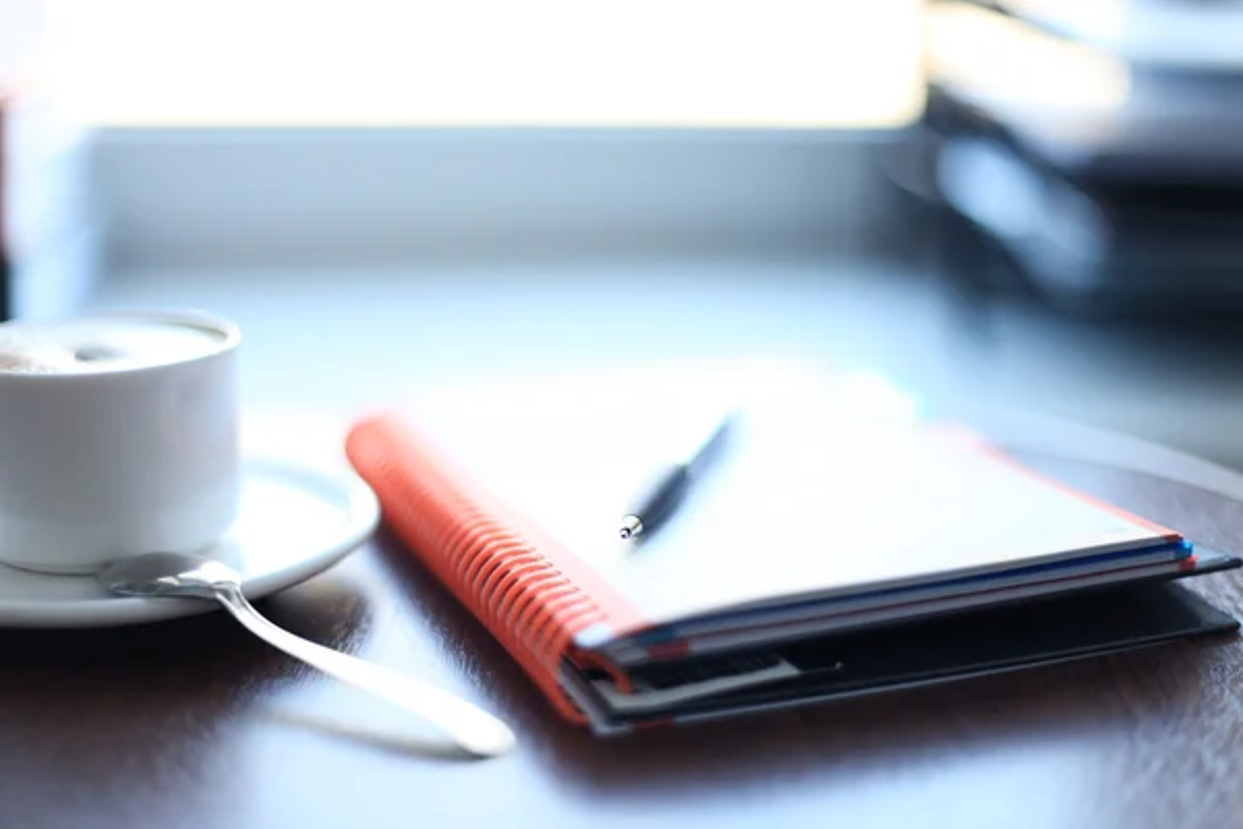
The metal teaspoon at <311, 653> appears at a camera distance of 25.7 in.
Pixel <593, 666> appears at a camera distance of 25.2 in.
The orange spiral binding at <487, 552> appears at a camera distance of 27.5 in.
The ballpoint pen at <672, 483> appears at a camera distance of 28.3 in.
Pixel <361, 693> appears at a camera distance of 25.8 in.
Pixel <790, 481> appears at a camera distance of 29.3 in.
